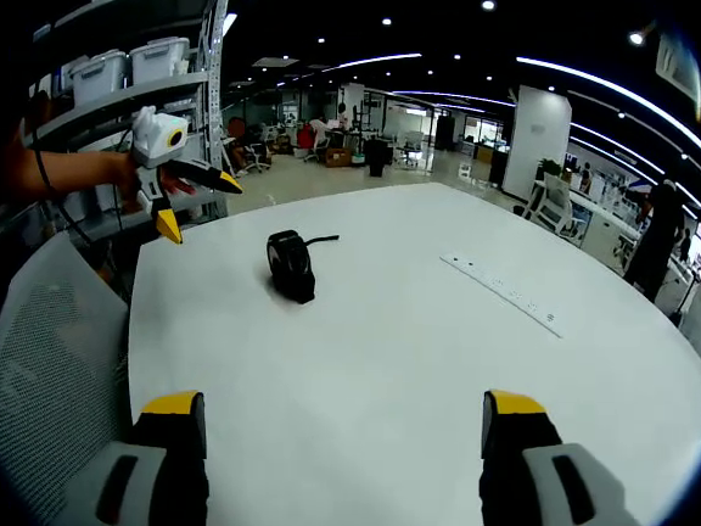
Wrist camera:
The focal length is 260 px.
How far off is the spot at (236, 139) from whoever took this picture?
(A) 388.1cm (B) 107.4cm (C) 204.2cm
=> (A)
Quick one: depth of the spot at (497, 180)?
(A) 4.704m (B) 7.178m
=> (A)
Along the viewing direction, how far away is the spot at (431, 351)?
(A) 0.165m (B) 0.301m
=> (B)
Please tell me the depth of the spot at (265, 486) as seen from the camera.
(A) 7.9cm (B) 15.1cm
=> (B)
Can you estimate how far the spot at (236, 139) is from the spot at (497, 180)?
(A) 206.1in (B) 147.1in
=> (A)
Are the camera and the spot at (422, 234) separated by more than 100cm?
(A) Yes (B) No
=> (B)
